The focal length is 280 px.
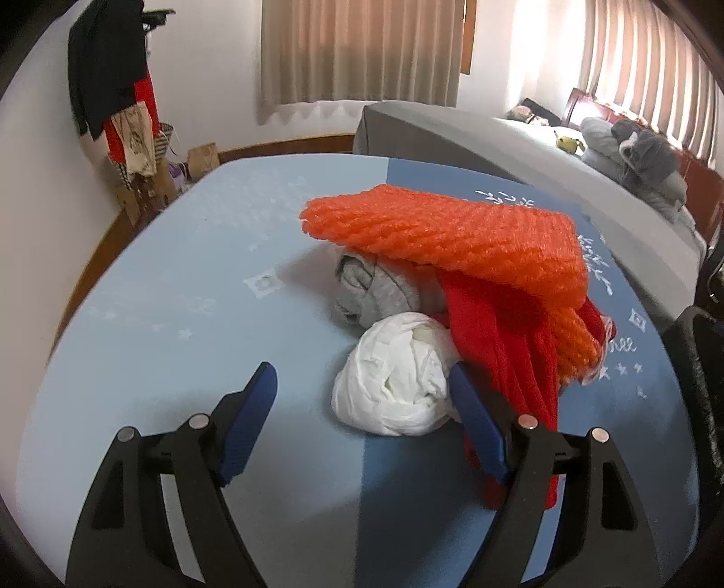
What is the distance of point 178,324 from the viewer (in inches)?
6.25

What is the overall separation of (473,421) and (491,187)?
354 mm

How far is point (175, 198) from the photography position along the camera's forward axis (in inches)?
54.23

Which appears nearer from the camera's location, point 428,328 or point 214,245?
point 428,328

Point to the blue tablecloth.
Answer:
(190, 281)

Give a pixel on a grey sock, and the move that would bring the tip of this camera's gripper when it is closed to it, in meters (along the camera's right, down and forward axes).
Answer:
(371, 290), offset (0.003, -0.038, 0.005)

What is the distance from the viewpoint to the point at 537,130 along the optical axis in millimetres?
1463

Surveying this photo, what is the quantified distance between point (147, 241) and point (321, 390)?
0.253m

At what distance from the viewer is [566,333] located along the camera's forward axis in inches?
3.93

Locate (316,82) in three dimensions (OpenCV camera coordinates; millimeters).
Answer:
(-332, -1450, 1453)

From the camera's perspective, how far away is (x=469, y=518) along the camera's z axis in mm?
90

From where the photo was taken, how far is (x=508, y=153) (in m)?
0.722

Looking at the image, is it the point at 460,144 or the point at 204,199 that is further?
the point at 460,144

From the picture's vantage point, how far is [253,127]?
5.209 ft

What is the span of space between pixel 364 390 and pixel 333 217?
0.083 metres

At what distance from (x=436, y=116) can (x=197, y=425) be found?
1362 millimetres

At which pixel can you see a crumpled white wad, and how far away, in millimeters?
(398,380), 105 millimeters

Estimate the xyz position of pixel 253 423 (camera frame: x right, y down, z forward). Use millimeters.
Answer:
(-39, 44, 84)

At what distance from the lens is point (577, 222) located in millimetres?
309

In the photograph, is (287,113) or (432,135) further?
(287,113)
